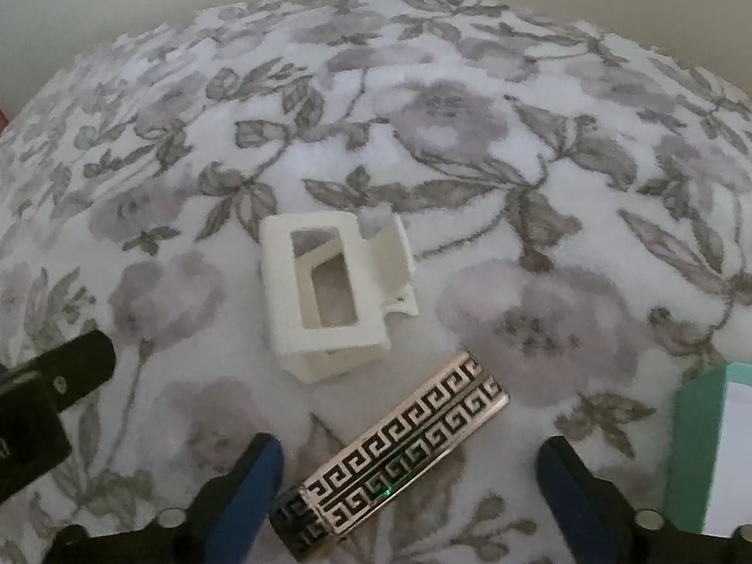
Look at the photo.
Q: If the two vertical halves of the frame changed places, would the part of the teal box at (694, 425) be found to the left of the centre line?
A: yes
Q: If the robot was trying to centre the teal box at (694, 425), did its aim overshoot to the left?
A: yes
